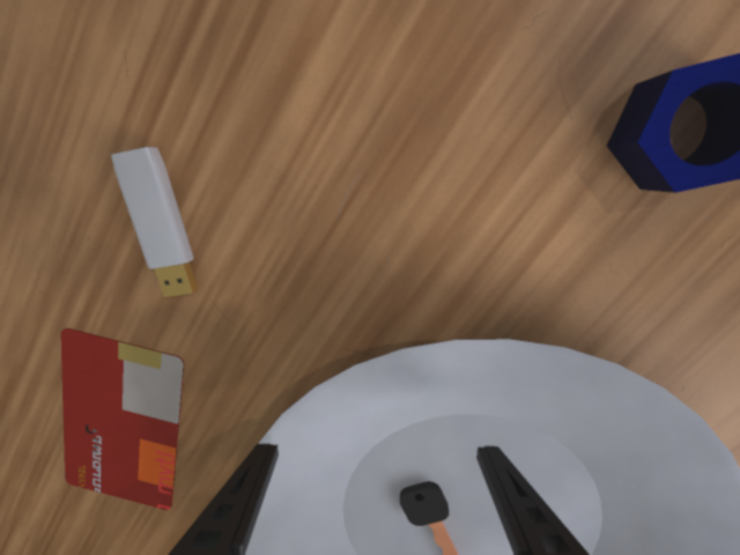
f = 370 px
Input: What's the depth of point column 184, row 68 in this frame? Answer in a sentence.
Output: From the viewpoint of this photo, point column 184, row 68 is 0.122 metres away.
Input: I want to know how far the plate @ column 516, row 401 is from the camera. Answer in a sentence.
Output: The camera is separated from the plate @ column 516, row 401 by 0.136 metres.
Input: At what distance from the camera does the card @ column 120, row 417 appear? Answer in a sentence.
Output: The range from the camera to the card @ column 120, row 417 is 0.165 metres.
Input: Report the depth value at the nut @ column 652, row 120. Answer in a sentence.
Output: From the lens, the nut @ column 652, row 120 is about 0.099 metres away.
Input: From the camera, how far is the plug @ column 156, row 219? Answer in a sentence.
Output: The z-distance from the camera to the plug @ column 156, row 219 is 0.131 metres.
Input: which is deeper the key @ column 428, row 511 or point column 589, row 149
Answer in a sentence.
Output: For the key @ column 428, row 511 versus point column 589, row 149, the deeper object is the key @ column 428, row 511.
